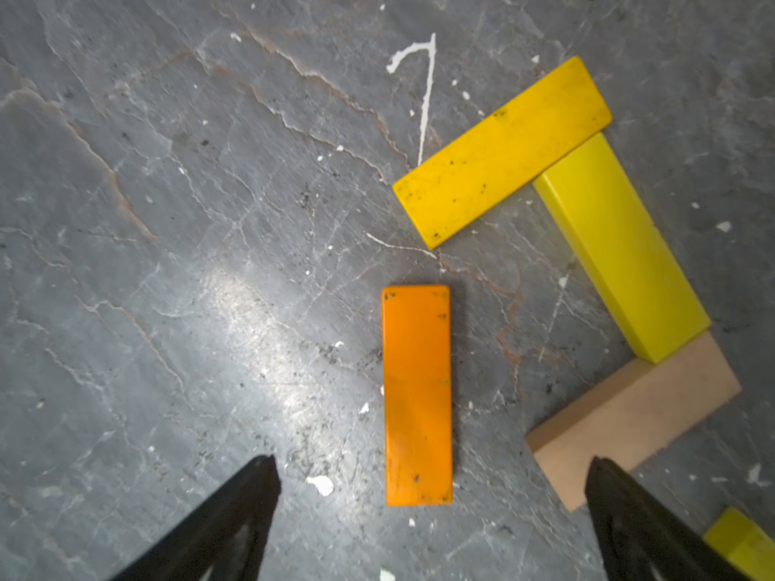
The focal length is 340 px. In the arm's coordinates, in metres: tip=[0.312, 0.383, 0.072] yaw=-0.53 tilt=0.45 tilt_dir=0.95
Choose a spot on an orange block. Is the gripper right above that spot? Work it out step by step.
Orange block: at (416, 397)
Going straight down, the gripper lands at: (434, 411)
Offset right in the picture ≈ -0.008 m
Offset up in the picture ≈ 0.006 m
Picture right, in the arm's axes = (cos(yaw), sin(yaw)) = (cos(-0.53), sin(-0.53)) = (0.863, -0.506)
Picture up, in the arm's axes = (-sin(yaw), cos(yaw)) = (0.506, 0.863)
Move = offset right × picture right + offset up × picture up = -0.008 × (0.863, -0.506) + 0.006 × (0.506, 0.863) = (-0.004, 0.009) m
New position = tip + move = (0.312, 0.383) + (-0.004, 0.009) = (0.308, 0.392) m
Length of the move = √((-0.004)² + 0.009²) = 0.010 m
Lined up (within 0.02 m)? 0.010 < 0.02, so yes
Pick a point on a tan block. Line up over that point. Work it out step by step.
Tan block: at (635, 417)
Going straight down, the gripper lands at: (434, 411)
Offset right in the picture ≈ 0.085 m
Offset up in the picture ≈ -0.002 m
Picture right, in the arm's axes = (cos(yaw), sin(yaw)) = (cos(-0.53), sin(-0.53)) = (0.863, -0.506)
Picture up, in the arm's axes = (-sin(yaw), cos(yaw)) = (0.506, 0.863)
Move = offset right × picture right + offset up × picture up = 0.085 × (0.863, -0.506) + (-0.002) × (0.506, 0.863) = (0.072, -0.045) m
New position = tip + move = (0.312, 0.383) + (0.072, -0.045) = (0.384, 0.338) m
Length of the move = √(0.072² + (-0.045)²) = 0.085 m
Lined up already (within 0.02 m)? 0.085 ≥ 0.02, so no
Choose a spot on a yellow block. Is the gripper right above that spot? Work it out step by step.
Yellow block: at (500, 152)
Going straight down, the gripper lands at: (434, 411)
Offset right in the picture ≈ 0.026 m
Offset up in the picture ≈ 0.099 m
Picture right, in the arm's axes = (cos(yaw), sin(yaw)) = (cos(-0.53), sin(-0.53)) = (0.863, -0.506)
Picture up, in the arm's axes = (-sin(yaw), cos(yaw)) = (0.506, 0.863)
Move = offset right × picture right + offset up × picture up = 0.026 × (0.863, -0.506) + 0.099 × (0.506, 0.863) = (0.073, 0.072) m
New position = tip + move = (0.312, 0.383) + (0.073, 0.072) = (0.385, 0.455) m
Length of the move = √(0.073² + 0.072²) = 0.103 m
Lined up (within 0.02 m)? 0.103 ≥ 0.02, so no
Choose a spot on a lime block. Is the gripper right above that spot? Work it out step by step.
Lime block: at (619, 250)
Going straight down, the gripper lands at: (434, 411)
Offset right in the picture ≈ 0.075 m
Offset up in the picture ≈ 0.062 m
Picture right, in the arm's axes = (cos(yaw), sin(yaw)) = (cos(-0.53), sin(-0.53)) = (0.863, -0.506)
Picture up, in the arm's axes = (-sin(yaw), cos(yaw)) = (0.506, 0.863)
Move = offset right × picture right + offset up × picture up = 0.075 × (0.863, -0.506) + 0.062 × (0.506, 0.863) = (0.096, 0.016) m
New position = tip + move = (0.312, 0.383) + (0.096, 0.016) = (0.408, 0.399) m
Length of the move = √(0.096² + 0.016²) = 0.097 m
Lined up (within 0.02 m)? 0.097 ≥ 0.02, so no
